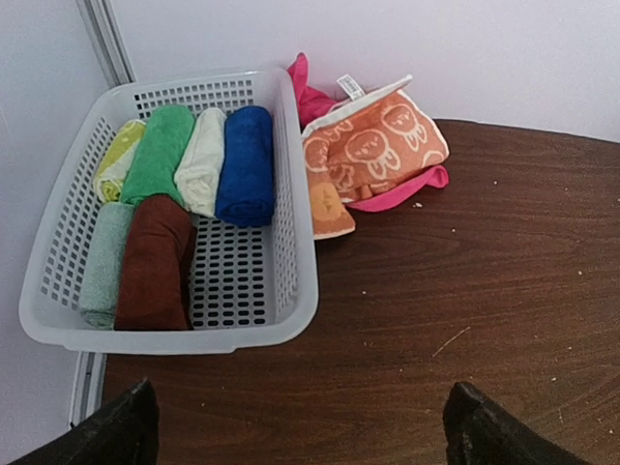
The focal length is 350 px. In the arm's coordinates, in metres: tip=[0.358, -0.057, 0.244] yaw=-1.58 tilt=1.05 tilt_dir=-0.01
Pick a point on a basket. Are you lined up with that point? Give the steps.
Basket: at (253, 275)
Where the gripper would land if lowered vertically: (301, 434)
Offset right in the image ≈ -0.051 m
Offset up in the image ≈ 0.161 m
Image right, in the arm's axes = (cos(yaw), sin(yaw)) = (cos(-1.58), sin(-1.58)) = (-0.009, -1.000)
Image up, in the arm's axes = (-sin(yaw), cos(yaw)) = (1.000, -0.009)
Move = offset right × image right + offset up × image up = -0.051 × (-0.009, -1.000) + 0.161 × (1.000, -0.009) = (0.161, 0.050) m
Target = tip + move = (0.358, -0.057) + (0.161, 0.050) = (0.519, -0.007) m
Length of the move = √(0.161² + 0.050²) = 0.169 m
Lined up (within 0.02 m)? 0.169 ≥ 0.02, so no
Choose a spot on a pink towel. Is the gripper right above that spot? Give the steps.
Pink towel: at (437, 177)
Where the gripper would land if lowered vertically: (301, 434)
Offset right in the image ≈ 0.177 m
Offset up in the image ≈ 0.295 m
Image right, in the arm's axes = (cos(yaw), sin(yaw)) = (cos(-1.58), sin(-1.58)) = (-0.009, -1.000)
Image up, in the arm's axes = (-sin(yaw), cos(yaw)) = (1.000, -0.009)
Move = offset right × image right + offset up × image up = 0.177 × (-0.009, -1.000) + 0.295 × (1.000, -0.009) = (0.293, -0.180) m
Target = tip + move = (0.358, -0.057) + (0.293, -0.180) = (0.651, -0.237) m
Length of the move = √(0.293² + (-0.180)²) = 0.344 m
Lined up (within 0.02 m)? 0.344 ≥ 0.02, so no
